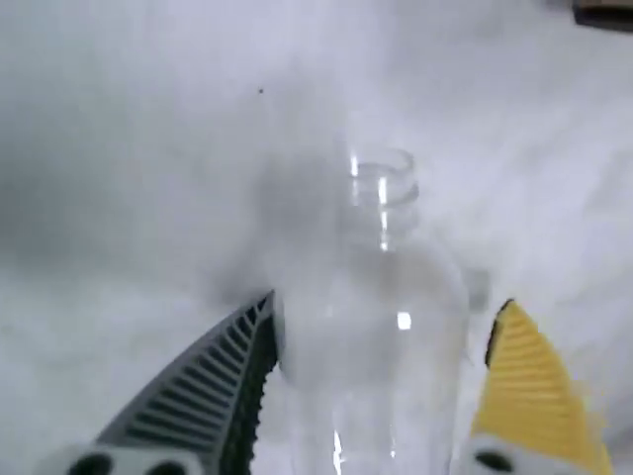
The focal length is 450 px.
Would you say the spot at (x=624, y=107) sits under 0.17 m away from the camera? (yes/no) yes
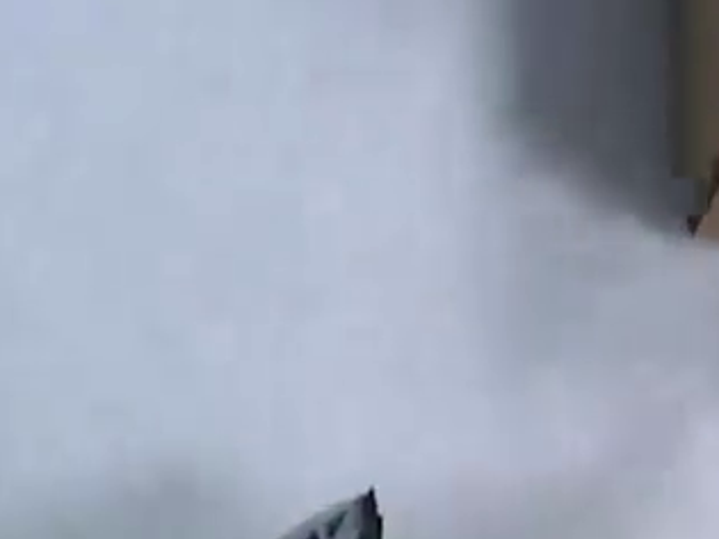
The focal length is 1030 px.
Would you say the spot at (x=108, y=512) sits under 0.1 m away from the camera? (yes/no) no
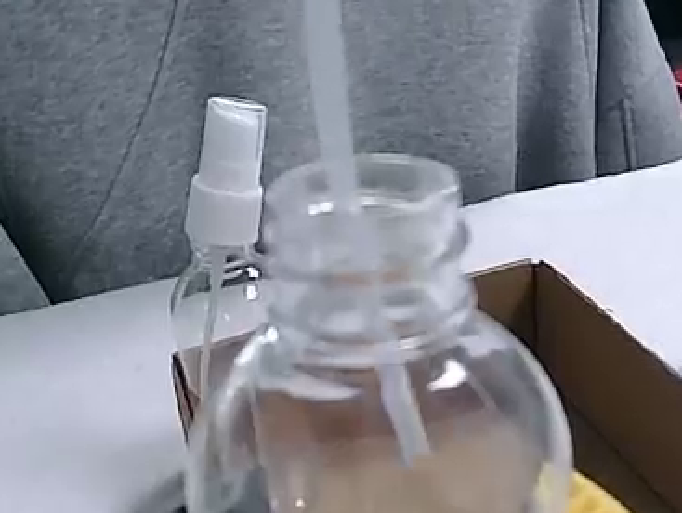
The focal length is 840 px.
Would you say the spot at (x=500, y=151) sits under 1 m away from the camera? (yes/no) yes
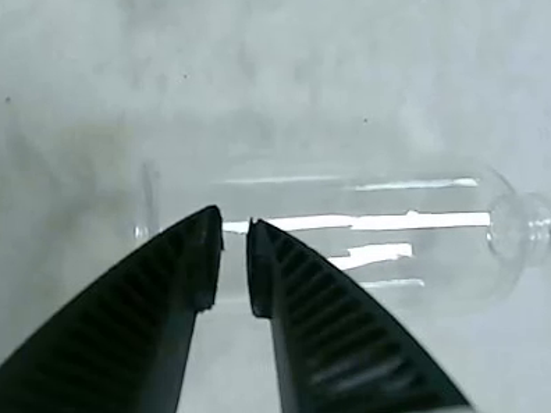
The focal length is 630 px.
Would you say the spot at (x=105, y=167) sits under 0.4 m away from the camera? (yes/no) yes
